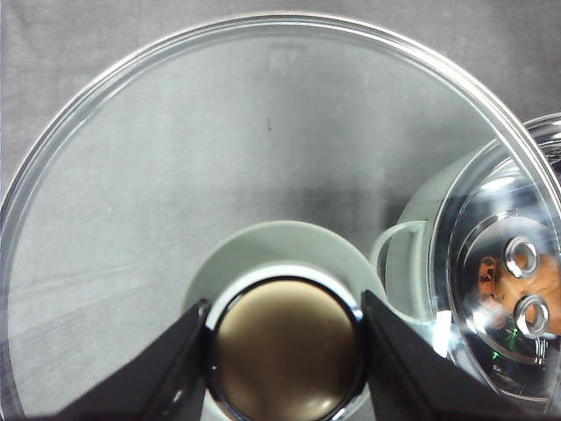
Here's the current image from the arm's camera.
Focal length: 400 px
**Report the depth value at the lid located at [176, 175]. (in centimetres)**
43 centimetres

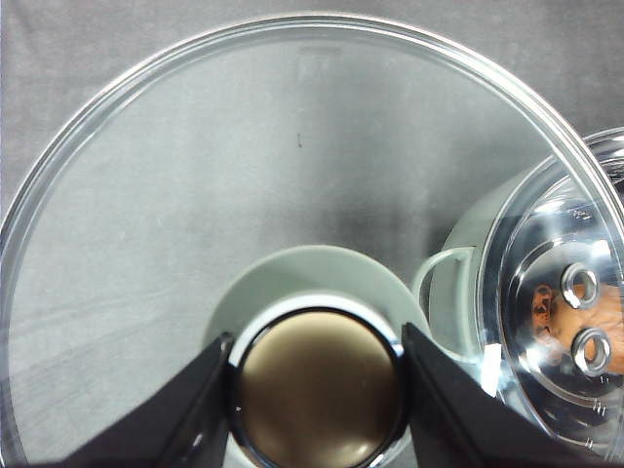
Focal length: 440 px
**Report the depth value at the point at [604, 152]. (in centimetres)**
30 centimetres

